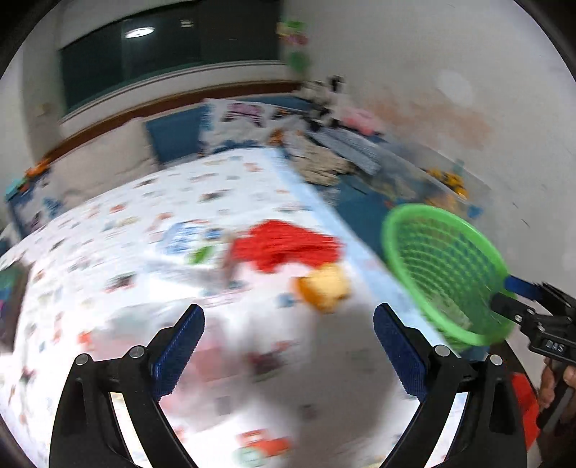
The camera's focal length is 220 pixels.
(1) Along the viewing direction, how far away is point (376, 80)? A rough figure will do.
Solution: 89 centimeters
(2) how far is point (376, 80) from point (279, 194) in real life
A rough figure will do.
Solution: 108 centimeters
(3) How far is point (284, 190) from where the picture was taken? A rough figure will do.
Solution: 38 centimeters
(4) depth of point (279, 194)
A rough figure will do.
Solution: 37 centimeters
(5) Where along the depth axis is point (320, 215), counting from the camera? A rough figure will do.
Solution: 32 centimeters
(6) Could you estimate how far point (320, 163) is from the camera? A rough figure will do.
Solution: 102 centimeters
